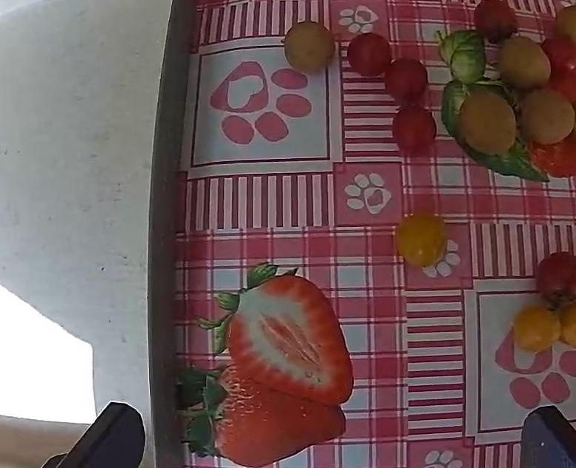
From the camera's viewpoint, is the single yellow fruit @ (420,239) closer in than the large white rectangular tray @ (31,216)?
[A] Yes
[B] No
A
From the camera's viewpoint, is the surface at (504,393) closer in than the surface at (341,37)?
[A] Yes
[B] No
A
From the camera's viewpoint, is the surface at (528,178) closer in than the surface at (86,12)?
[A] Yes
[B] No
A
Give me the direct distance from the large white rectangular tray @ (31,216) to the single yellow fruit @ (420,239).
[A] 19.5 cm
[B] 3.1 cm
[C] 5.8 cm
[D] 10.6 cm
A
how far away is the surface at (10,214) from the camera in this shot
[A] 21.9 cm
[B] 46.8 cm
A
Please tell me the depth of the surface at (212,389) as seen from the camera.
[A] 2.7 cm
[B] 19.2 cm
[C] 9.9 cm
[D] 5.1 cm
B
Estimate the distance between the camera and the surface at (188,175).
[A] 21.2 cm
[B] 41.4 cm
A
